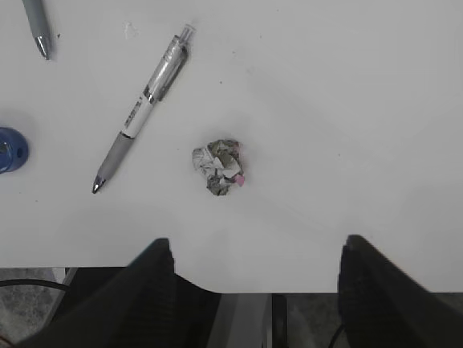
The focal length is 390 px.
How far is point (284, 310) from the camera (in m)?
1.022
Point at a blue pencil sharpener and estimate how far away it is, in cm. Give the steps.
Position in the image: (13, 142)
Edge pixels: (14, 130), (14, 169)
Size in the image = 169 - 130 = 39 px
Real size ≈ 3.1 cm
Depth = focal length × real size / size in the image = 390 × 3.1 / 39 = 31.0 cm
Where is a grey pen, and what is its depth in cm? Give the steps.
Position in the image: (173, 59)
Edge pixels: (97, 191), (192, 27)
Size in the image = √((192 - 97)² + (191 - 27)²) = 190 px
Real size ≈ 14.7 cm
Depth = focal length × real size / size in the image = 390 × 14.7 / 190 = 30.2 cm
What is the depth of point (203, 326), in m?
0.654
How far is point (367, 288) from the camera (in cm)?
9.3
